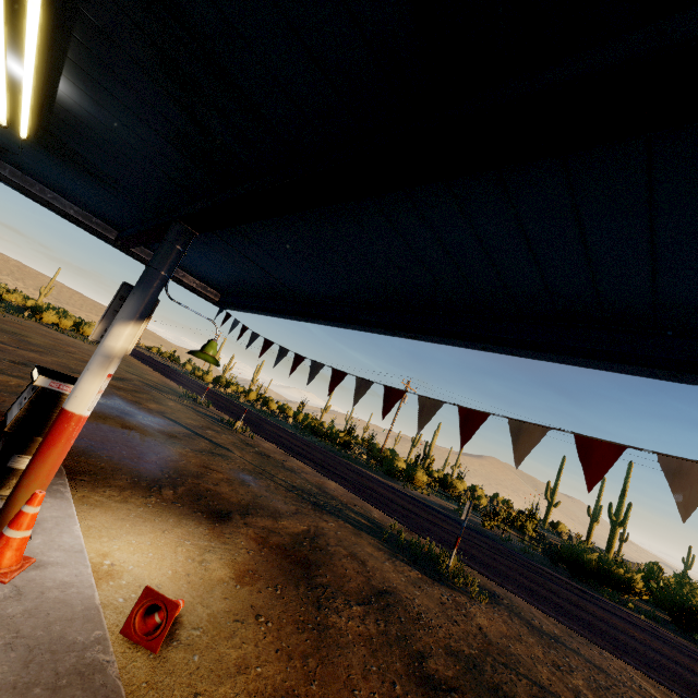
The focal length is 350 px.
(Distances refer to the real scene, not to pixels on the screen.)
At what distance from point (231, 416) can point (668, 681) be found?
21064 mm

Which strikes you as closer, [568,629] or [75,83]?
[75,83]

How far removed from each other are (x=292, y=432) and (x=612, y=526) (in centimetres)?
3299

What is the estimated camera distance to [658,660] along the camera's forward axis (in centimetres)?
868

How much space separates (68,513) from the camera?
14.8 feet

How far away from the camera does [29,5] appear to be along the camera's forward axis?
1.99m

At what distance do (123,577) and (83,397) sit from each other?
216 cm

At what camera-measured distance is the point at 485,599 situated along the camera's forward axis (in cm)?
806

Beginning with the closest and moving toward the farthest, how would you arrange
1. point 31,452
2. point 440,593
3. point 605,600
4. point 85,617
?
point 85,617, point 31,452, point 440,593, point 605,600

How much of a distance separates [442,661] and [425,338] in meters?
4.62

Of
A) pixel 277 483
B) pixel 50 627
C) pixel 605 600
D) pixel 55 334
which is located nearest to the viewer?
pixel 50 627

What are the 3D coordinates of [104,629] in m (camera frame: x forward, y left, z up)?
(3.07, 2.16, -2.47)

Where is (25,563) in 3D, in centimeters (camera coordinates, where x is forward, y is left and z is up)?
(338, 313, -207)

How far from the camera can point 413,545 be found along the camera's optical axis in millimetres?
9703

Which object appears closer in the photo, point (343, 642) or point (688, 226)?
point (688, 226)

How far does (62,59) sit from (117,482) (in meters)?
6.35

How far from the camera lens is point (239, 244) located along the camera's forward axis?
4.83 meters

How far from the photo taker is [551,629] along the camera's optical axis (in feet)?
25.4

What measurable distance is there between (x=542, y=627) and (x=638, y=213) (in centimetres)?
940

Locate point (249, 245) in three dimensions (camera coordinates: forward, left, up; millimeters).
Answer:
(4715, 1348, 1392)

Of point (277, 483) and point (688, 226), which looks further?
point (277, 483)

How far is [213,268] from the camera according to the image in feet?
21.8

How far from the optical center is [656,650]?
9.59 metres
